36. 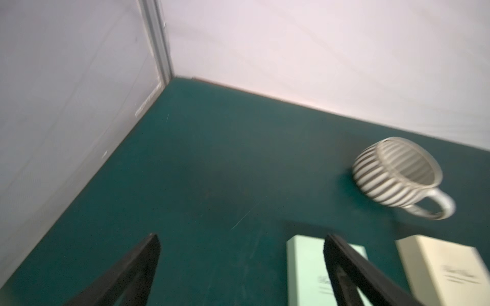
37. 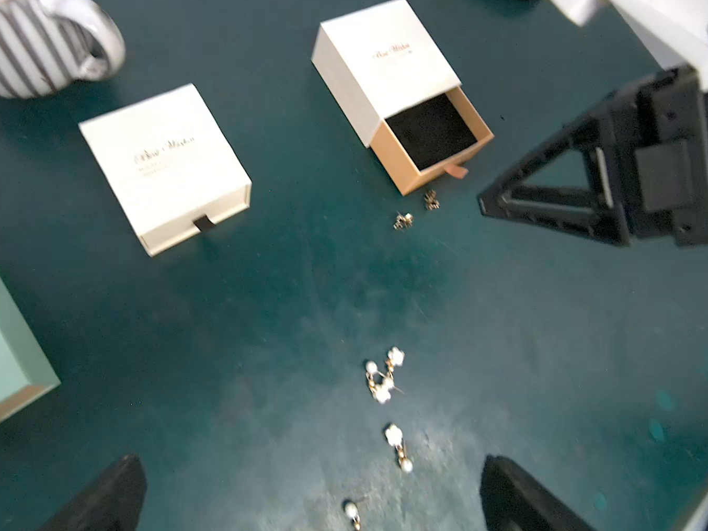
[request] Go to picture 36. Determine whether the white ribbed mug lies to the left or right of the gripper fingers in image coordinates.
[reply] right
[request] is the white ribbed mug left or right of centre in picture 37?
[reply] left
